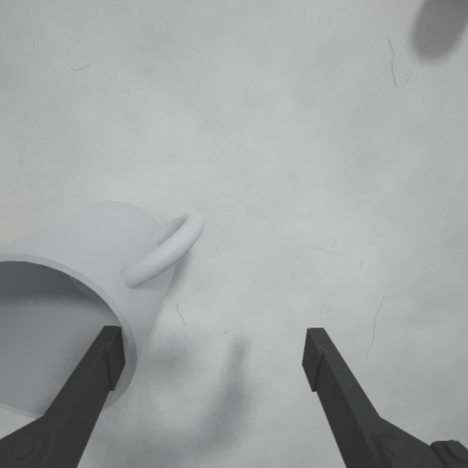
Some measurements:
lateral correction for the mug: left
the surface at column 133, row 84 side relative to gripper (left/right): left
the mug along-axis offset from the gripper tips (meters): 0.050
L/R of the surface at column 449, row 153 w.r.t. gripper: right
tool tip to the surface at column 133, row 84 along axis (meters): 0.085
